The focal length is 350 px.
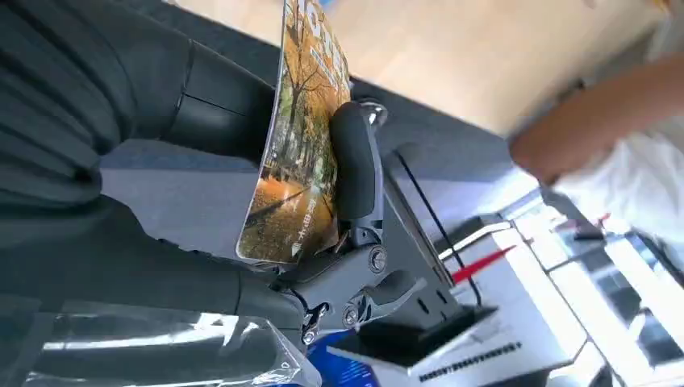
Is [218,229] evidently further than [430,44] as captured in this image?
Yes

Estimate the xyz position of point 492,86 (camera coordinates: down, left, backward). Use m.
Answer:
(-0.131, -0.180, -0.418)

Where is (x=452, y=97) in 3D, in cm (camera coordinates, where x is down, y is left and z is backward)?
(-11.2, -12.4, -39.6)

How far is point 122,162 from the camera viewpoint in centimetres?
125.0

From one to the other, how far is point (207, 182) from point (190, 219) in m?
0.290

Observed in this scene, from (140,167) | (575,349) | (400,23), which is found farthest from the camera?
(575,349)

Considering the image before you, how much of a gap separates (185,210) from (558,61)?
1.593 metres

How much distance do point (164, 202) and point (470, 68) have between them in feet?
4.875

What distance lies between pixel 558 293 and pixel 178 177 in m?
3.990

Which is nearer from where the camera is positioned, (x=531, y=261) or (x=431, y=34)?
(x=431, y=34)

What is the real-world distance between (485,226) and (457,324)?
3386 mm

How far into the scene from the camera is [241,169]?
1586 mm

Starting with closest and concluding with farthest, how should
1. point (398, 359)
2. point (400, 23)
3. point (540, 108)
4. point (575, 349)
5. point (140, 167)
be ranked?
point (400, 23) → point (540, 108) → point (398, 359) → point (140, 167) → point (575, 349)

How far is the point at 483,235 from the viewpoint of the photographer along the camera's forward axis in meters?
4.055

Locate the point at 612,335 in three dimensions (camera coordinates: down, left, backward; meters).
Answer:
(1.397, -2.688, -3.443)

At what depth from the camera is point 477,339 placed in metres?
3.946

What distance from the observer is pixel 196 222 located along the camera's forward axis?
1761 millimetres

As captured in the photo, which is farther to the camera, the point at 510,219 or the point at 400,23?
the point at 510,219

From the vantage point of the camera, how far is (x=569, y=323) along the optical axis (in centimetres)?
365.9

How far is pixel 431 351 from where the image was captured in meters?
0.835

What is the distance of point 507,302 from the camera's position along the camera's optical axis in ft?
12.592

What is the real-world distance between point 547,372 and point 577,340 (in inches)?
18.02

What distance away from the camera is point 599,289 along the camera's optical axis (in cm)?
356.7
